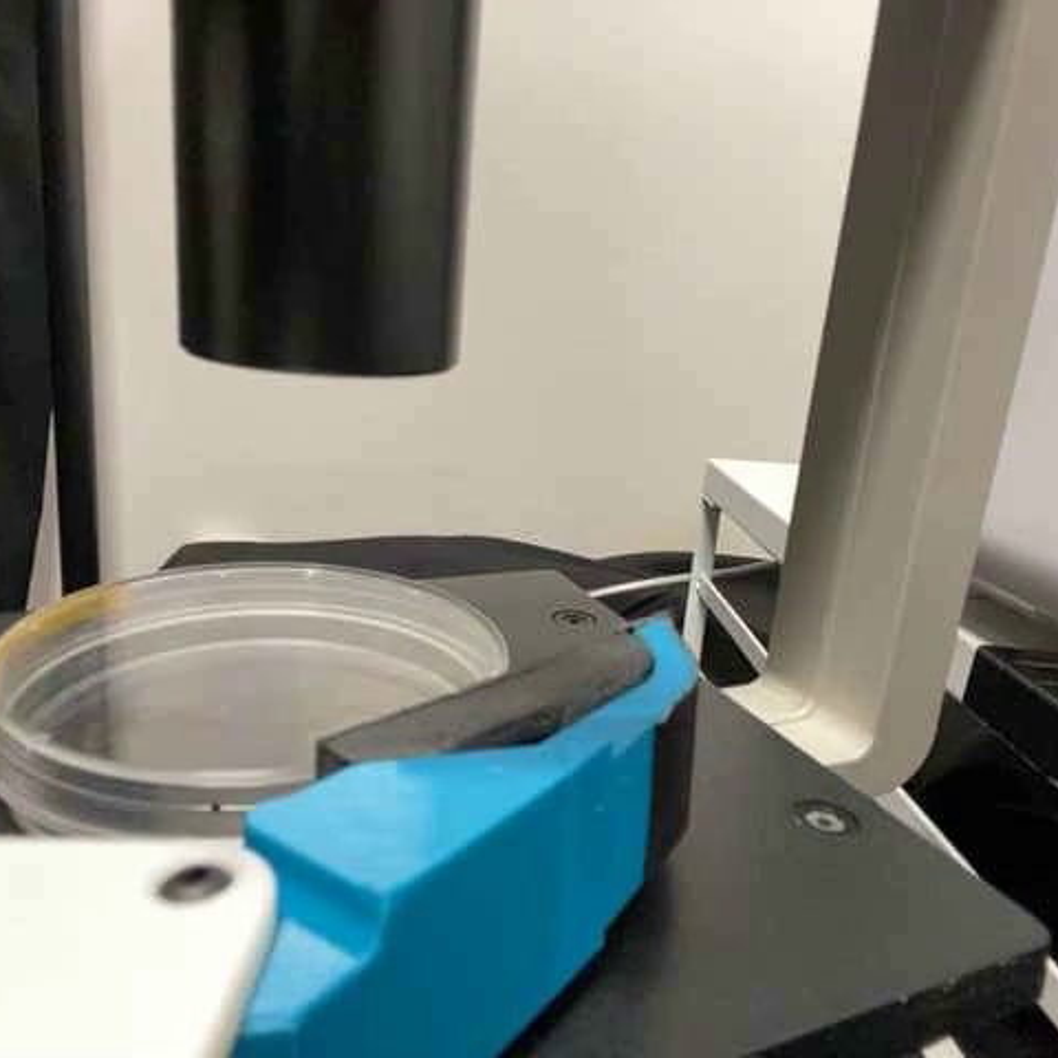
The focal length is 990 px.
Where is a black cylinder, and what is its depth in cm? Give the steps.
Pixel: (320, 109)
Opposite edges: (177, 187), (463, 187)
Size in pixels = 463 − 177 = 286 px
Physical size ≈ 4.2 cm
Depth = focal length × physical size ÷ size in pixels = 990 × 4.2 ÷ 286 = 14.5 cm
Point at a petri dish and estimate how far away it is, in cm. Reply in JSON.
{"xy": [164, 704], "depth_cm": 17.4}
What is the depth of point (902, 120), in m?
0.23
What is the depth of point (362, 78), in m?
0.14
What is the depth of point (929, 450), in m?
0.23
